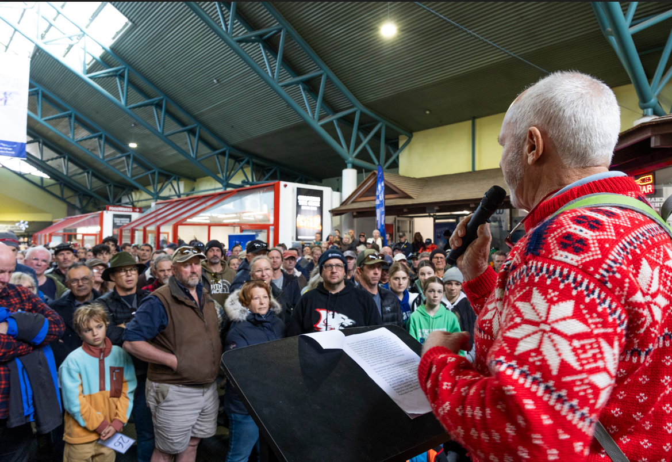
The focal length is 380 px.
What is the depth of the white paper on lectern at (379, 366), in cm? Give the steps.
Edge pixels: (323, 331), (429, 412)
Physical size ~ 38.2 cm
Apparent size = sqrt((429 - 323)**2 + (412 - 331)**2) = 133 px
Distance = focal length * physical size / apparent size = 380 * 38.2 / 133 = 109.1 cm
